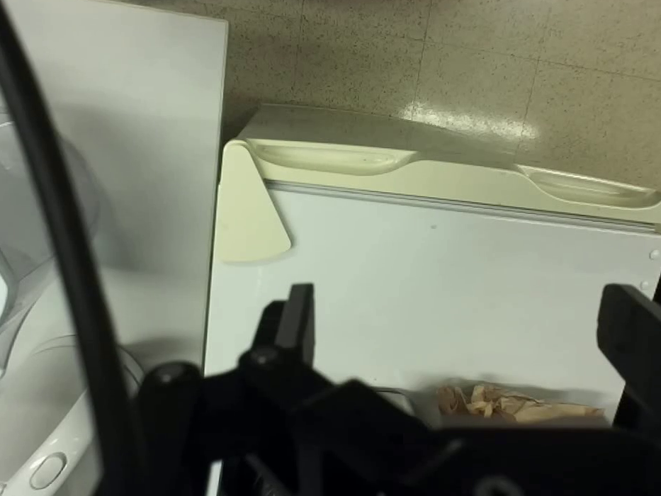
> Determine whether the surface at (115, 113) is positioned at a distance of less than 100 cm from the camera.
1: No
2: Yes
2
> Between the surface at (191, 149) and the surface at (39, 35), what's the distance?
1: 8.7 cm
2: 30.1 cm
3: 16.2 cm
3
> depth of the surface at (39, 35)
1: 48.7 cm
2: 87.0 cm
1
